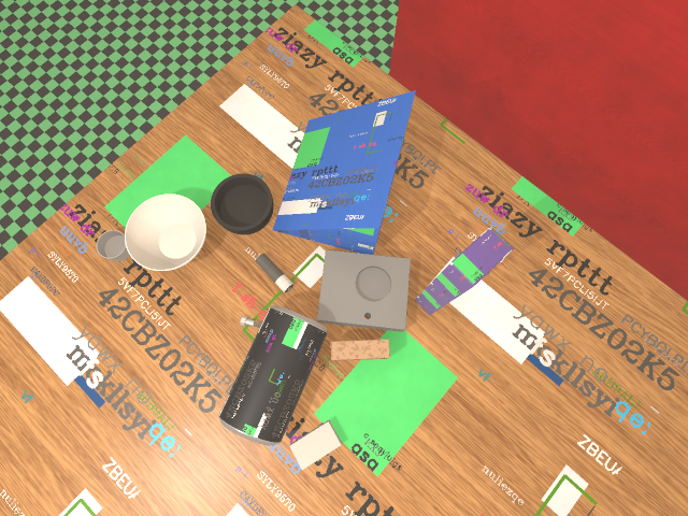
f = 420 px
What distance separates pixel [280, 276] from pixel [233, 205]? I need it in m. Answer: 0.11 m.
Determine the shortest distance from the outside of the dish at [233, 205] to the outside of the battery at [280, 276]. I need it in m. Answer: 0.03 m.
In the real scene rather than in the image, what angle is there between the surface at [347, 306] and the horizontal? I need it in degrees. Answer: 0°.
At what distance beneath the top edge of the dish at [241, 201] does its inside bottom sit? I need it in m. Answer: 0.02 m.
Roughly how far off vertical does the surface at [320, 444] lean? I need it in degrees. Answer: 90°.
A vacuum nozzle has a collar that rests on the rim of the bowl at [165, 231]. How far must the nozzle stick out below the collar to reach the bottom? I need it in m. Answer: 0.03 m.
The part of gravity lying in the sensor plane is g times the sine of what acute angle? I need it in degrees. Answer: 15°.
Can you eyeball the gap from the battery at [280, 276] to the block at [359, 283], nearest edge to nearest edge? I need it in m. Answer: 0.03 m.
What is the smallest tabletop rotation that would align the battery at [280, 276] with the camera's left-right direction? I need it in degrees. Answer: 46°.
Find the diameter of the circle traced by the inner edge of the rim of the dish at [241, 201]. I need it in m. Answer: 0.06 m.
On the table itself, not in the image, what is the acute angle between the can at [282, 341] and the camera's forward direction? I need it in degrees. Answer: 24°.
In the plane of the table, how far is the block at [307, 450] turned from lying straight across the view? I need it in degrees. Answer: 31°.
